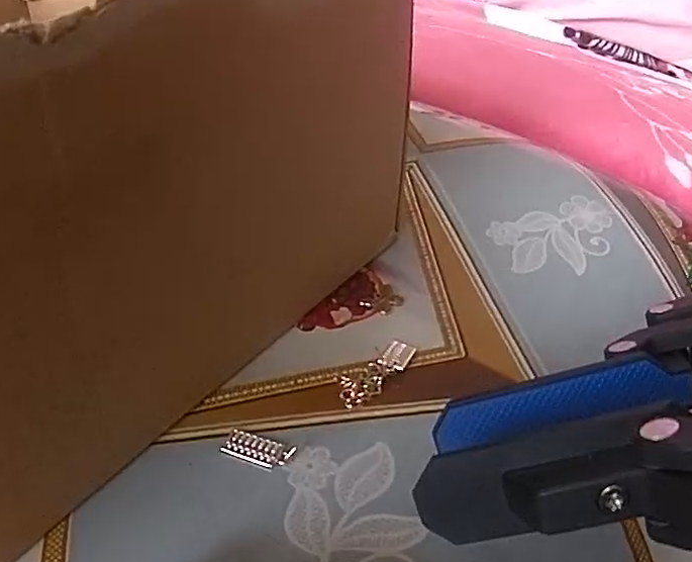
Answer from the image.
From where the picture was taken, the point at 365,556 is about 12.7 centimetres away.
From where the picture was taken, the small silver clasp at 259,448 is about 14.9 centimetres away.
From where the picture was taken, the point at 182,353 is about 14.4 centimetres away.
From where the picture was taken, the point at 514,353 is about 18.9 centimetres away.
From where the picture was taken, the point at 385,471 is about 14.8 centimetres away.
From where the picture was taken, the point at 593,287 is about 21.3 centimetres away.
